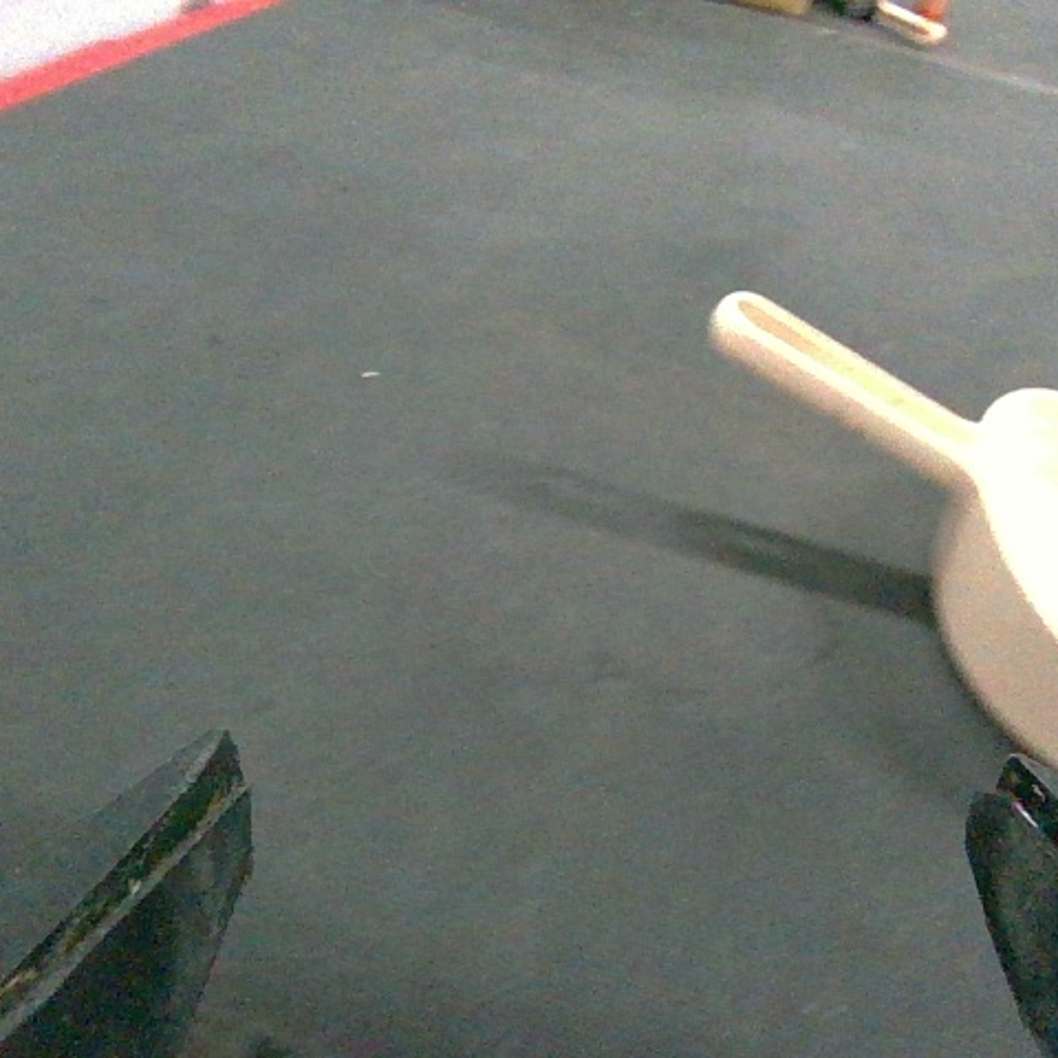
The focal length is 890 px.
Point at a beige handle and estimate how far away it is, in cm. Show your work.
Pixel: (757, 331)
Edge pixels: (716, 308), (969, 461)
Apparent size = sqrt((969 - 716)^2 + (461 - 308)^2) = 296 px
Real size: about 11.8 cm
Depth = focal length * real size / apparent size = 890 * 11.8 / 296 = 35.5 cm
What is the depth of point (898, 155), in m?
0.883
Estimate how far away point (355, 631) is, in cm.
33.5
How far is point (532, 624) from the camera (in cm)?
35.1
